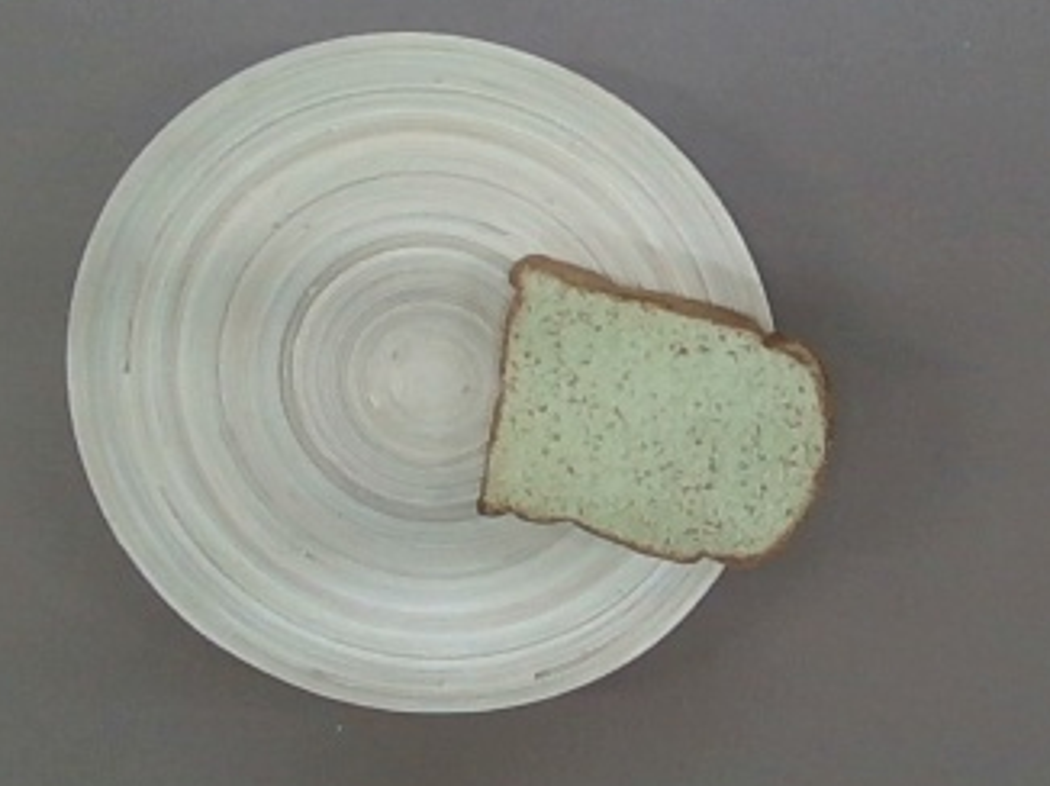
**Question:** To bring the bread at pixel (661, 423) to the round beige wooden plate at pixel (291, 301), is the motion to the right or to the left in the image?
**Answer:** Left

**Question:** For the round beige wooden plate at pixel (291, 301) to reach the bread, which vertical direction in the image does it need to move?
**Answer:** Down

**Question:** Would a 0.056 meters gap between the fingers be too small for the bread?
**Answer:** Yes

